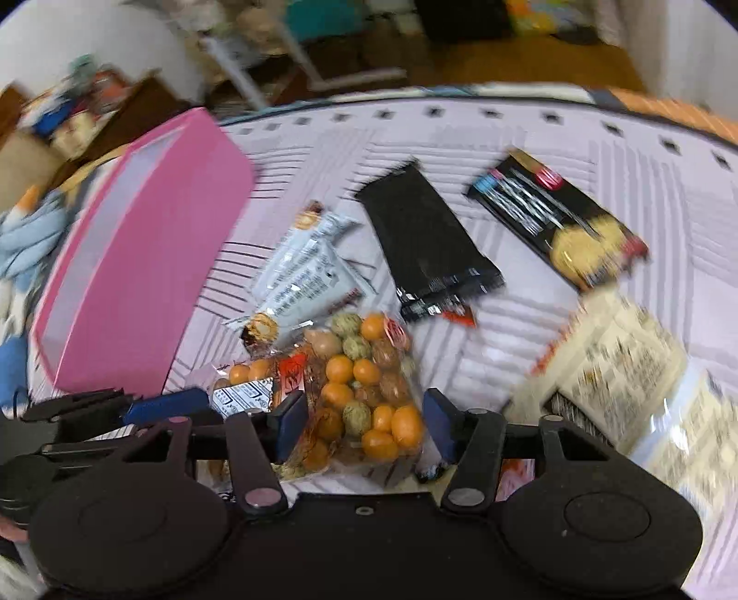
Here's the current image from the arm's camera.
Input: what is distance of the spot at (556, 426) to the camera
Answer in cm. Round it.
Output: 8 centimeters.
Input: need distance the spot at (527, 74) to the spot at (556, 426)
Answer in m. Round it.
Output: 1.21 meters.
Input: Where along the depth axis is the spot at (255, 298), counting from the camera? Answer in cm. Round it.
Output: 24 centimeters.
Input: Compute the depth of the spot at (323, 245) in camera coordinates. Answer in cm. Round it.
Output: 23 centimeters.
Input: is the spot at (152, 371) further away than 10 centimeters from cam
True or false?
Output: True.
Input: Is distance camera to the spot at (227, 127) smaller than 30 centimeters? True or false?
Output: False.
